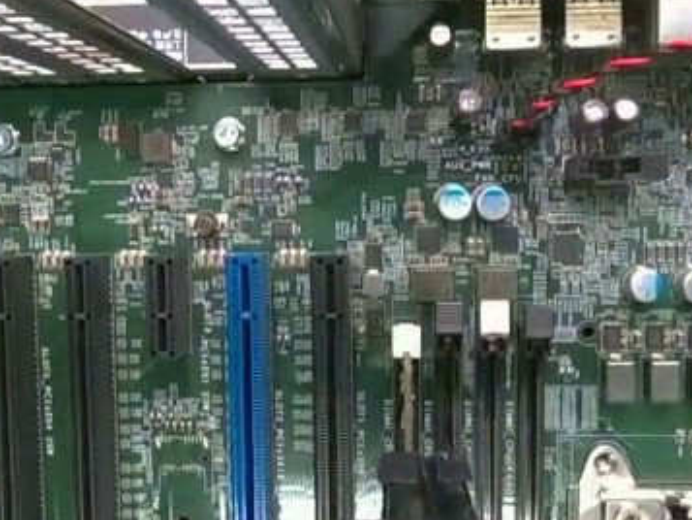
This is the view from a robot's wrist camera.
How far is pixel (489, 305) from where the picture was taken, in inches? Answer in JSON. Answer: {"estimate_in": 6.6}
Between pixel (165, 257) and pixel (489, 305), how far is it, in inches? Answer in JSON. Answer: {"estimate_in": 3.0}
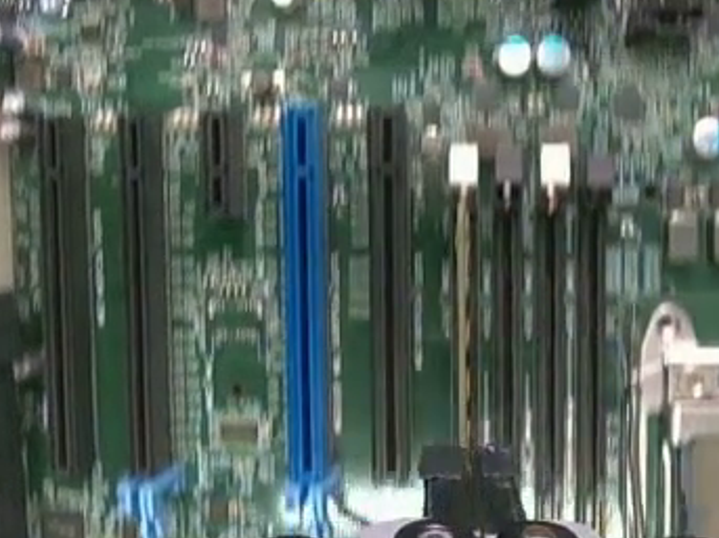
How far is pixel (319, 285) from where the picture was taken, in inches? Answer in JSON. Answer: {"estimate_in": 7.9}
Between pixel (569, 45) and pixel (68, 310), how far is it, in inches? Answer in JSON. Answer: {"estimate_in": 5.4}
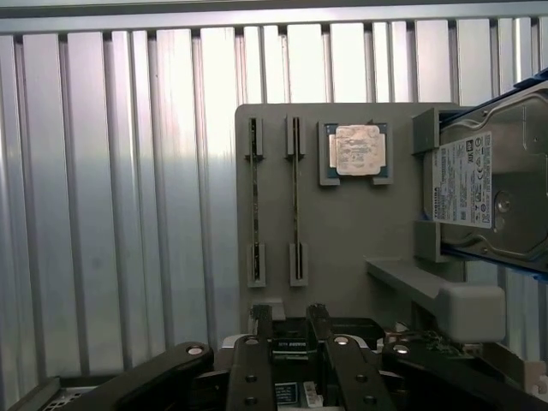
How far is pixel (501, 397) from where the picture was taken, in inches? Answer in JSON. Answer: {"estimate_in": 3.0}
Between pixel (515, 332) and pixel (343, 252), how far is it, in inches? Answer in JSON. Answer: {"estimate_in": 7.4}
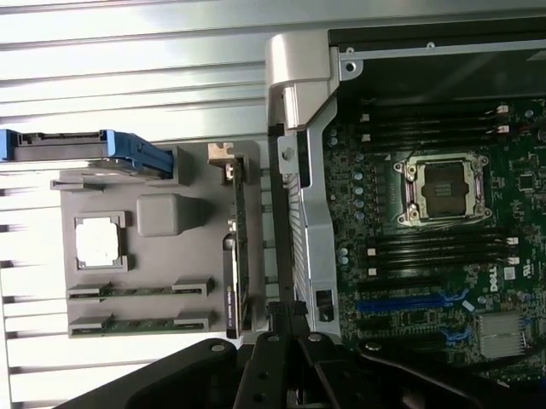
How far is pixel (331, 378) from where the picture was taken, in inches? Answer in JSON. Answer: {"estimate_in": 3.2}
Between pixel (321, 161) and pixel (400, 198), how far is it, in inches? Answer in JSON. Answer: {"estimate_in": 6.7}
